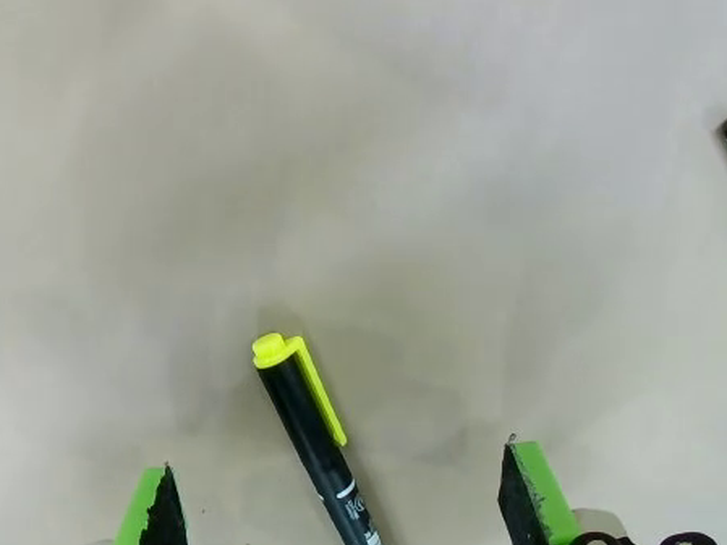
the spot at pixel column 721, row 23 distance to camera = 13.5 centimeters
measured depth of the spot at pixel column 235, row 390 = 15.7 centimeters
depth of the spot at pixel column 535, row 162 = 14.4 centimeters
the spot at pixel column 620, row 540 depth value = 9.9 centimeters
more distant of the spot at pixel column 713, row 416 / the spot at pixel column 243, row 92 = The spot at pixel column 713, row 416
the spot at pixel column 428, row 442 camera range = 16.2 centimeters
